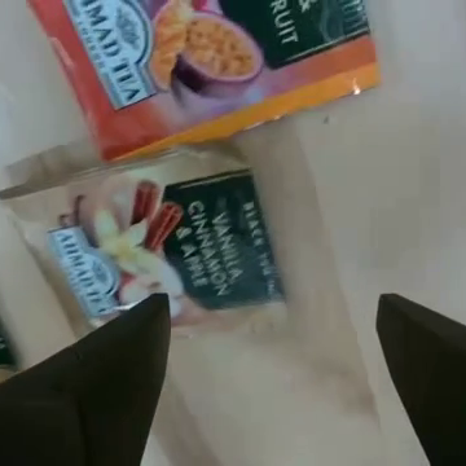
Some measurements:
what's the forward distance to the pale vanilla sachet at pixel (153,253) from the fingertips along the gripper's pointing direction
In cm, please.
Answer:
3.0 centimetres.
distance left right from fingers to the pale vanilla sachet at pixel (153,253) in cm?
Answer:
Left 3.6 centimetres.
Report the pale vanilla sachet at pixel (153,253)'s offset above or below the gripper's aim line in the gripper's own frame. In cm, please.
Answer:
Up 0.3 centimetres.
